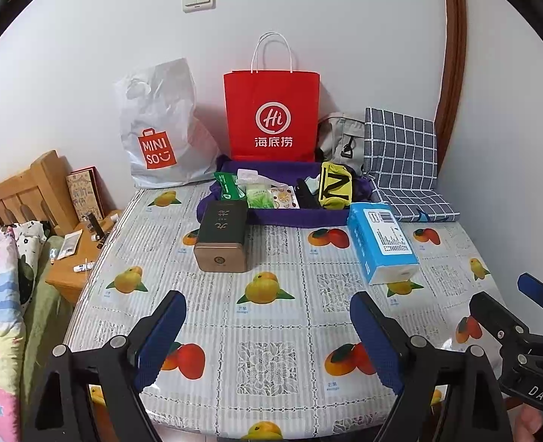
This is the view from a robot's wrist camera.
Which is nearest the camera out of the table at (272,308) and the nightstand at (80,255)?
1: the table
2: the nightstand
Answer:
1
How far from the camera would you say pixel (445,116) is?
1: 1.218m
2: 0.574m
Answer:
2
Pixel (147,395) and pixel (166,117): which of them is farther from the lens?
1: pixel (147,395)
2: pixel (166,117)
Answer:
2
Checking: how far is pixel (383,210) from my camera right now?
1: 0.417m
2: 0.653m
3: 0.267m
4: 0.171m
Answer:
1
What is the distance between the table at (272,308) and pixel (240,252), measured point to point?
1: 0.098m
2: 0.160m
Answer:
1
